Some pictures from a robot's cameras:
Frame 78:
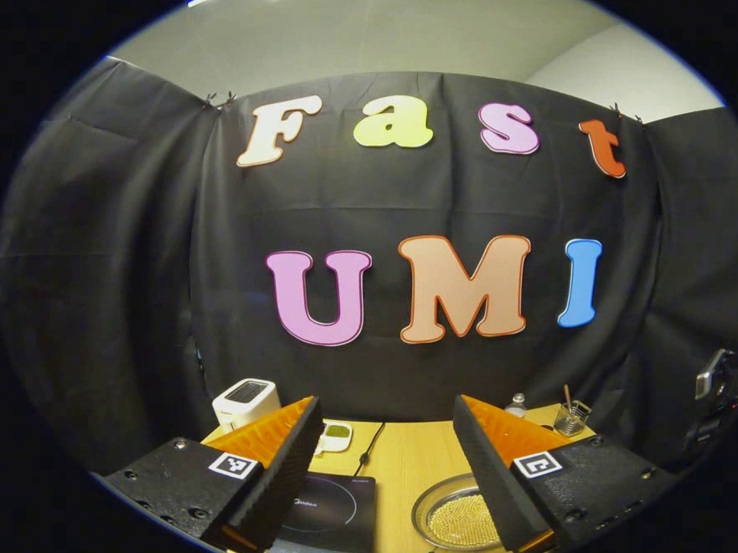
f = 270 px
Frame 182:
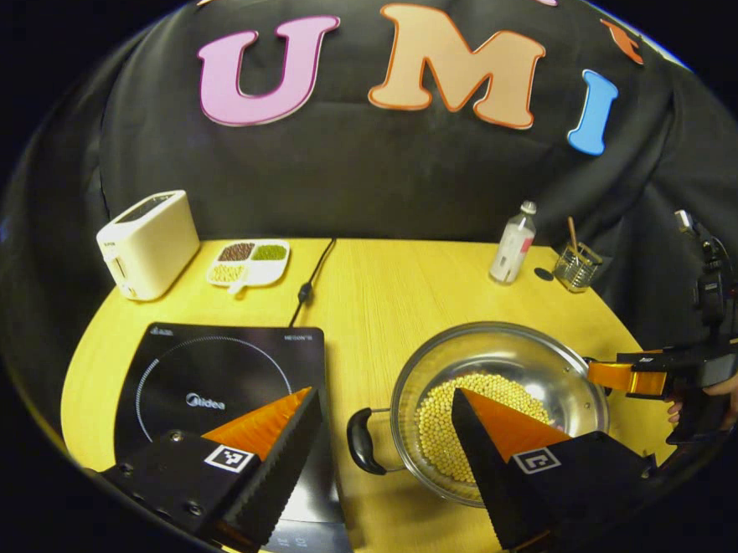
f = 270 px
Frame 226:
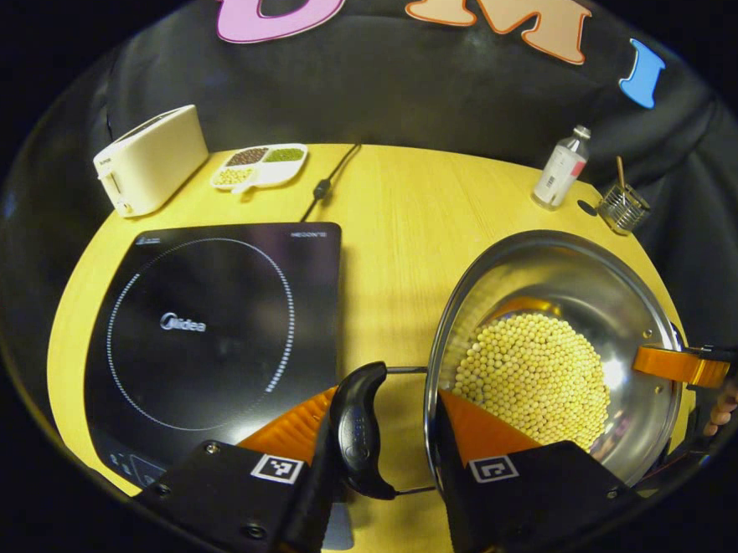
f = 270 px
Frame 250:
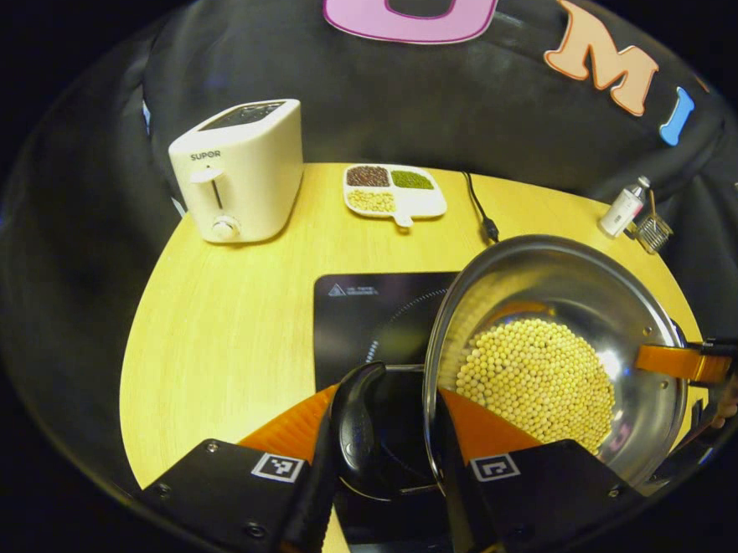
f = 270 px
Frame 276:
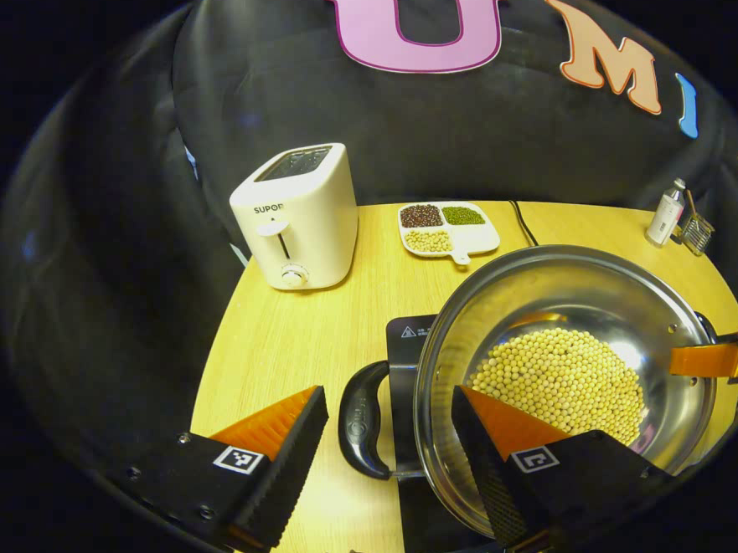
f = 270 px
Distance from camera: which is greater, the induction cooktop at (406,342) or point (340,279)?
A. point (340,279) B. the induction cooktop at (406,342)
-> A.
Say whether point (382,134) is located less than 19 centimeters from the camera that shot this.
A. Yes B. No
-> B.
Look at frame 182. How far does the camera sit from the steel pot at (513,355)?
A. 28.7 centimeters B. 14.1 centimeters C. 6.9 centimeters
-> A.
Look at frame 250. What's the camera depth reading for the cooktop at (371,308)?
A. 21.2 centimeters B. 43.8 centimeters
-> A.
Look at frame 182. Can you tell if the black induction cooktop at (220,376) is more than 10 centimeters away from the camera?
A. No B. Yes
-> B.
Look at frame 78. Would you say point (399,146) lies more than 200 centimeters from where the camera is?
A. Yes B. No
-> B.
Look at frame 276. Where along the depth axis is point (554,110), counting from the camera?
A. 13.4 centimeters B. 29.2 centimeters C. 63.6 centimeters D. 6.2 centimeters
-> B.
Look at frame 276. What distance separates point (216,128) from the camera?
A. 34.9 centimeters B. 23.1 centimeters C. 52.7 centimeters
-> A.
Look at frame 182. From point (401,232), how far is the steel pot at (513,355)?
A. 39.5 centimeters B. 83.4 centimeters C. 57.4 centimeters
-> A.
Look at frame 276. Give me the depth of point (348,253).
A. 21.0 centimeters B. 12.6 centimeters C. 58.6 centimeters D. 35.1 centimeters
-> D.
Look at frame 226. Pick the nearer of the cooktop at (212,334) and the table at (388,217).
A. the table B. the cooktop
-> B.
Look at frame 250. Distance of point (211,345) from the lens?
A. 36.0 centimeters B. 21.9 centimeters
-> B.
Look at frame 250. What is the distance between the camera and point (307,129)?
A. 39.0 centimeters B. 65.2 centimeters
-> A.
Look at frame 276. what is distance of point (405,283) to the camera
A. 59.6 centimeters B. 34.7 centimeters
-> B.
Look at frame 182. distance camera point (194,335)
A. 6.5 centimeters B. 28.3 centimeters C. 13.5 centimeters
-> B.
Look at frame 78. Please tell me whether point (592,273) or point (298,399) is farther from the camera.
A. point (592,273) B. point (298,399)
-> B.
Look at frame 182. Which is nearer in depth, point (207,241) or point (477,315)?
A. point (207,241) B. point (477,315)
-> B.
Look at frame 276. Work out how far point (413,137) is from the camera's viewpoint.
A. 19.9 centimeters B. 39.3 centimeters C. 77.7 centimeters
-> B.
